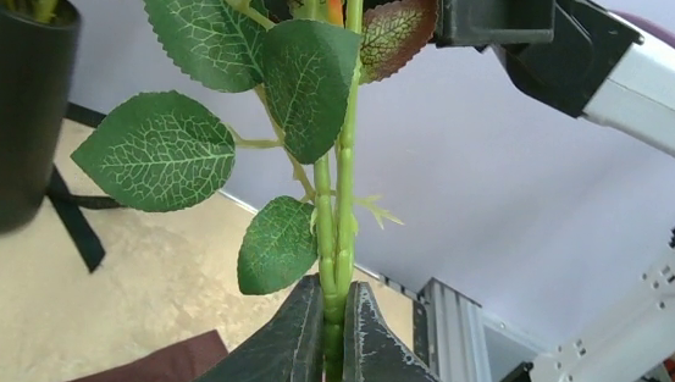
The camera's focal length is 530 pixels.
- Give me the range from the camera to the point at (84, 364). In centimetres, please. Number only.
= 45.0
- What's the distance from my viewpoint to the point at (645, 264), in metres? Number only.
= 0.766
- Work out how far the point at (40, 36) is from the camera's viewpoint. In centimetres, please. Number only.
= 39.7
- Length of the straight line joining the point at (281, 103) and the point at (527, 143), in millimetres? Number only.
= 622
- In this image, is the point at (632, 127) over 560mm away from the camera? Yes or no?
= no
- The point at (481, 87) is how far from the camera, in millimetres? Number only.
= 657
